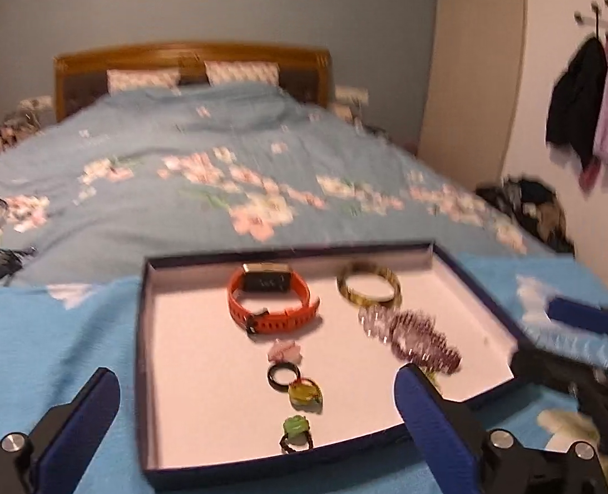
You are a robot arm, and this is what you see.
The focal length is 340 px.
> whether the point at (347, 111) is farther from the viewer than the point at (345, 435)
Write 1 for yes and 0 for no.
1
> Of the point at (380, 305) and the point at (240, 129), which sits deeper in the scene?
the point at (240, 129)
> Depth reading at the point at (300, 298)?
287 mm
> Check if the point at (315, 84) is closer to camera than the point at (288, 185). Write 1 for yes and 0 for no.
0
